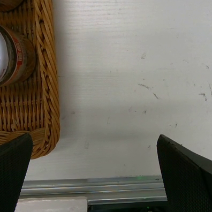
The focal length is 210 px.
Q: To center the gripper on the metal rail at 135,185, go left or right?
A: right
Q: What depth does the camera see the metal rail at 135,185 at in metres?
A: 0.334
